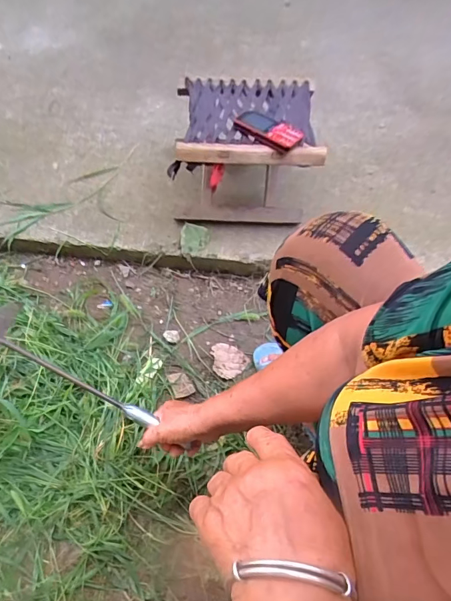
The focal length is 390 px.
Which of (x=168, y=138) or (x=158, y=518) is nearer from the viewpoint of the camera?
(x=158, y=518)

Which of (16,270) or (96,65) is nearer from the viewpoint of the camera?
(16,270)

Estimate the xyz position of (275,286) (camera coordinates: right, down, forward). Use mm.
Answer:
(51, -4, 463)

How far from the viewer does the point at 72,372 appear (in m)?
0.717

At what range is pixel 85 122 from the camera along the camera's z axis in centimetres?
115.1

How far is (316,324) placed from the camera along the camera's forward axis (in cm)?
42.8

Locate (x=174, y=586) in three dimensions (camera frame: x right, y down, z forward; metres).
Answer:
(-0.081, 0.469, 0.528)

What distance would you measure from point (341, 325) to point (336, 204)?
28.45 inches

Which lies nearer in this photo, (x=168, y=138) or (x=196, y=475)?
(x=196, y=475)

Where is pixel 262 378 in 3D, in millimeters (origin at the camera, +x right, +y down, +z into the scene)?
(37, 93, 422)

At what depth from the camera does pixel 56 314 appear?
822mm

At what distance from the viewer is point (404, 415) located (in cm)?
22.1

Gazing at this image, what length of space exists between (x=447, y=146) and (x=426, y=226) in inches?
11.59

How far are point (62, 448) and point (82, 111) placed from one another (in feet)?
3.077

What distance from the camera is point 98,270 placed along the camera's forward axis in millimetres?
905

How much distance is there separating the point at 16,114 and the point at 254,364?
93.6 cm

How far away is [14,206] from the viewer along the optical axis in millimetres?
938

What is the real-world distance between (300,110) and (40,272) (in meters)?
0.655

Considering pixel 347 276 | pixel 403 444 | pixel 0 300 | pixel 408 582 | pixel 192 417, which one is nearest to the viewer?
pixel 408 582

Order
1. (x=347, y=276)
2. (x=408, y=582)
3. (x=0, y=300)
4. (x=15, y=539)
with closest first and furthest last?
(x=408, y=582) < (x=347, y=276) < (x=15, y=539) < (x=0, y=300)

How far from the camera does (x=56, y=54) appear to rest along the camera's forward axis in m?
1.294

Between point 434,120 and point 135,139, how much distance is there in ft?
2.606

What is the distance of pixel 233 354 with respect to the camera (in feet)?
2.663
